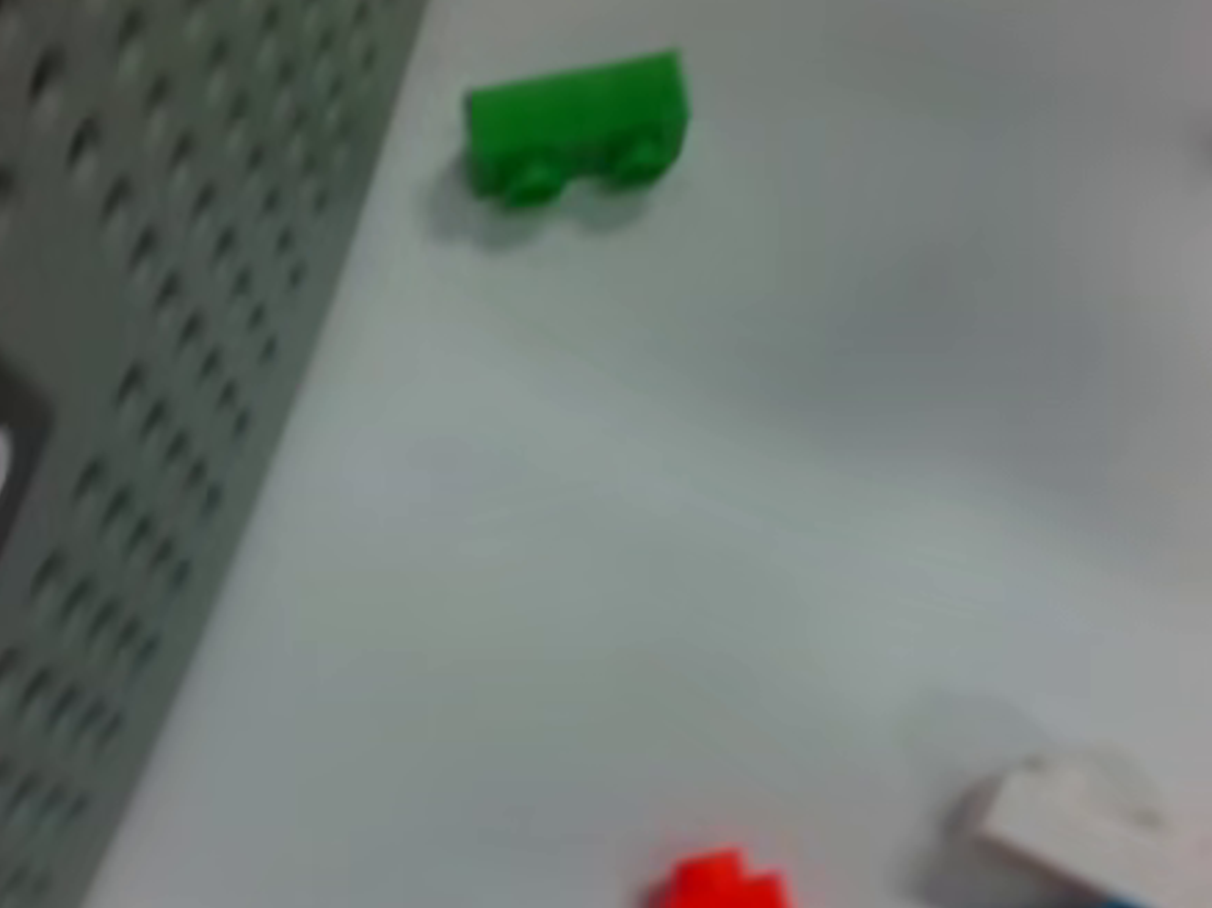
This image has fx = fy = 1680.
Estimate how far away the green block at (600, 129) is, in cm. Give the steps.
True span ≈ 3.2 cm
Endpoints: (468, 155), (687, 113)
Span in pixels = sqrt((687 - 468)^2 + (155 - 113)^2) = 223 px
Distance from the camera = focal length * true span / span in pixels = 1680 * 3.2 / 223 = 24.1 cm
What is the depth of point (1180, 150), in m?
0.251
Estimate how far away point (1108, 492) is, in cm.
24.1
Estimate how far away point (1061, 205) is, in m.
0.250
